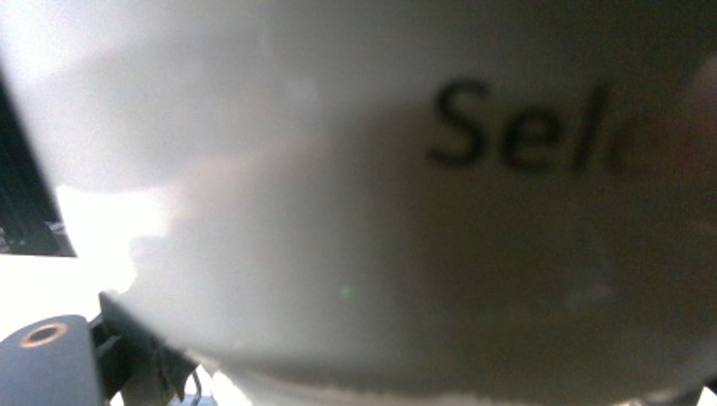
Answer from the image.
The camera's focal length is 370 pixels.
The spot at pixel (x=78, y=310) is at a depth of 29.0cm.
